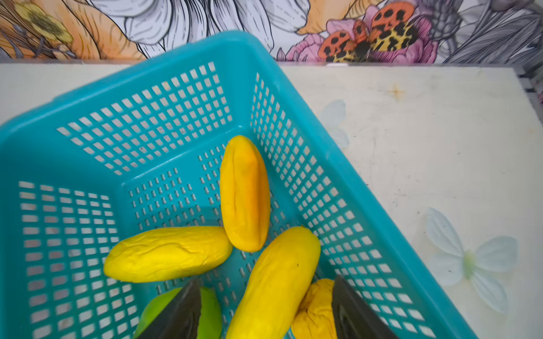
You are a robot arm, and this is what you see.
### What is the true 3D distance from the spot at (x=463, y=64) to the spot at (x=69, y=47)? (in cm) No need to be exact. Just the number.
71

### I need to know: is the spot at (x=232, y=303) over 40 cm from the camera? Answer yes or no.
No.

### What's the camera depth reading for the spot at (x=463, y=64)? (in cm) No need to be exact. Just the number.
34

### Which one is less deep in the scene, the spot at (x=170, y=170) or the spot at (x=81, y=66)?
spot at (x=170, y=170)

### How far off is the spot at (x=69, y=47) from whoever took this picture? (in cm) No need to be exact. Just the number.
35

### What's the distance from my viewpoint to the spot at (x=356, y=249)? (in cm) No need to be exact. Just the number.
16

